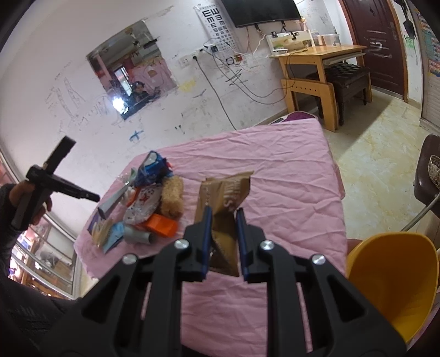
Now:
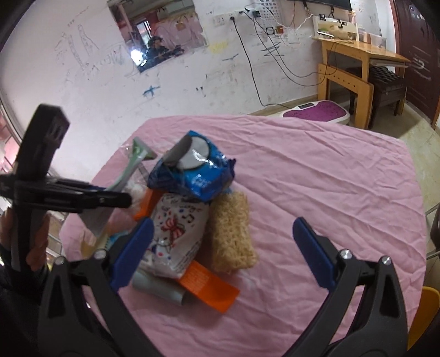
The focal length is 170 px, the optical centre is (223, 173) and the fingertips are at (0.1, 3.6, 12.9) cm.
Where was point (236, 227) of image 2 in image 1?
[171, 189]
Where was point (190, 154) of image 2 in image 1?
[148, 160]
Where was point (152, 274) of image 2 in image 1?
[134, 225]
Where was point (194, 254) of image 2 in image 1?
[154, 208]
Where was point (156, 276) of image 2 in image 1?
[135, 226]
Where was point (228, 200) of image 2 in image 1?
[169, 179]
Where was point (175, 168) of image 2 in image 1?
[142, 168]
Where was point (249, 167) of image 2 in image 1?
[191, 168]
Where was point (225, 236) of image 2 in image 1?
[165, 193]
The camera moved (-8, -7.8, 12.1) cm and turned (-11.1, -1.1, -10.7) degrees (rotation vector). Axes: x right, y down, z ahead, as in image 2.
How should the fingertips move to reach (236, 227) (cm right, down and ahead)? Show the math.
Same point in image 1: (171, 189)
Lens distortion: small
Corrected for the turn = (171, 189) rotated by (11.1, 1.1, 10.7) degrees = (175, 146)
Parallax in y = 146 - 227 = -81 px
Pixels from centre = 146 - 173 = -27 px
Depth = (focal length · move down - pixels from centre · move ahead) / parallax = (170 · (-7.8) - (-27) · 12.1) / (-81) = (-1326 - (-326.7)) / (-81) = -999.3 / (-81) = 12.3 cm
Right of the camera ≈ 1.0 cm
Down from the camera ≈ 4.1 cm
Offset = (right, down, depth) - fingertips = (1.0, 4.1, 12.3) - (0.1, 3.6, 12.9) = (0.9, 0.5, -0.6) cm
Between the fingers? yes
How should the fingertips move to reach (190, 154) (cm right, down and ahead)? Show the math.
Same point in image 1: (148, 160)
Lens distortion: too large to triangulate
Depth ≈ 13.3 cm
Right of the camera = (x - centre x) · depth / focal length = (190 - 223) · 13.3 / 170 = -2.6 cm
Down from the camera = (y - centre y) · depth / focal length = (154 - 173) · 13.3 / 170 = -1.5 cm
Offset = (right, down, depth) - fingertips = (-2.6, -1.5, 13.3) - (0.1, 3.6, 12.9) = (-2.7, -5.1, 0.4) cm
Between the fingers? no
